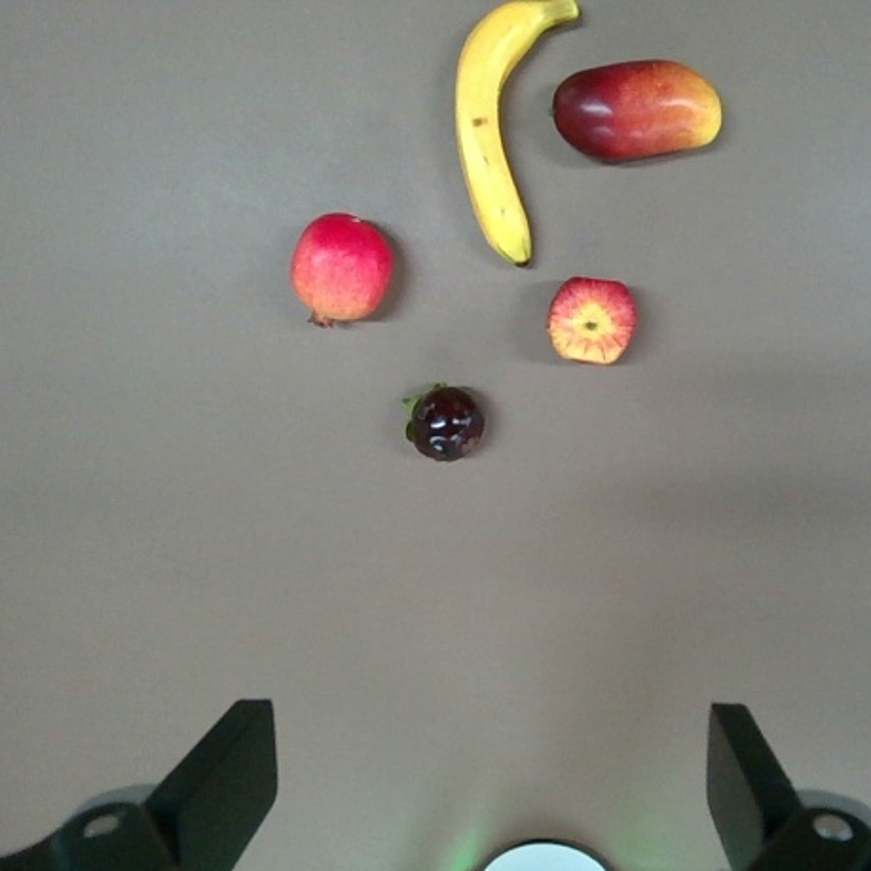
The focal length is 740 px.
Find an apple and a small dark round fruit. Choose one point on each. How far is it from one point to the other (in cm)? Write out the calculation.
Apple: pixel (593, 312), depth ≈ 54.2 cm
Small dark round fruit: pixel (444, 427), depth ≈ 58.4 cm
Difference in the image plane ≈ 14.1 cm
Depth difference = 58.4 - 54.2 = 4.2 cm
Straight-line distance = √(difference in the image plane² + depth difference²) = √(14.1² + 4.2²) = 14.7 cm
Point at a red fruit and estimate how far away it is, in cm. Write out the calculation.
Location: (344, 255)
Opposite edges: (341, 213), (341, 319)
Apparent size = 319 - 213 = 106 px
Real size ≈ 7.8 cm
Depth = focal length × real size / apparent size = 740 × 7.8 / 106 = 54.5 cm
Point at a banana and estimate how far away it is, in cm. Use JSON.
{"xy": [503, 37], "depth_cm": 52.6}
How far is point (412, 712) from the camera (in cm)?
70.7
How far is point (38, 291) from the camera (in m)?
0.614
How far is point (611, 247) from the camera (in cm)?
59.2
